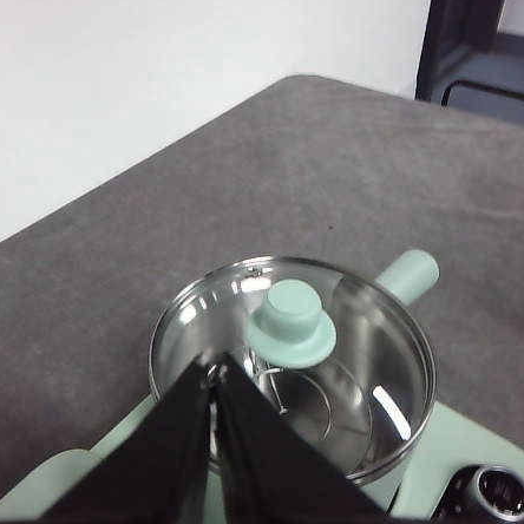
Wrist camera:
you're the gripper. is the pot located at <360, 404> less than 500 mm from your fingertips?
yes
